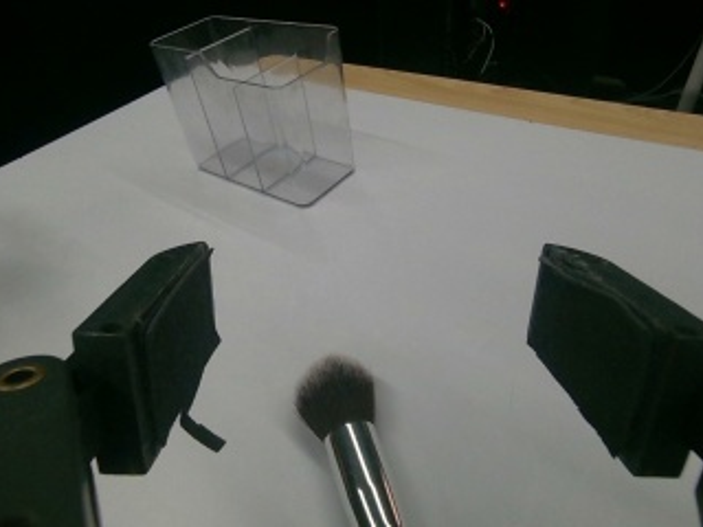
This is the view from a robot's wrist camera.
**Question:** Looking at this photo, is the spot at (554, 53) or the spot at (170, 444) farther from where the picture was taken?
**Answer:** the spot at (554, 53)

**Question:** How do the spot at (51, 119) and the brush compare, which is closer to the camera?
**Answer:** the brush

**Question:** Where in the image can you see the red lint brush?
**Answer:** can't see any red lint brush

